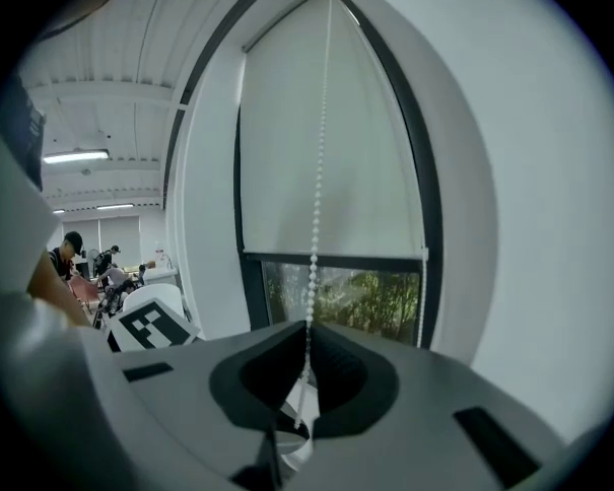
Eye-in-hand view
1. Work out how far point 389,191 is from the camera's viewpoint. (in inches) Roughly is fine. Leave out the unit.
11
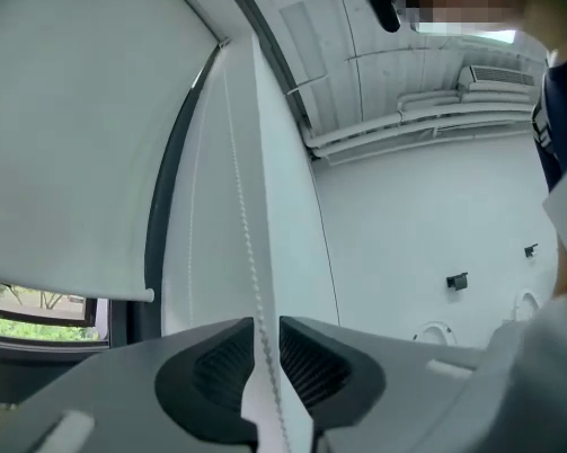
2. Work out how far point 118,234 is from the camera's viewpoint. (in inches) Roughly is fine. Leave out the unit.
9
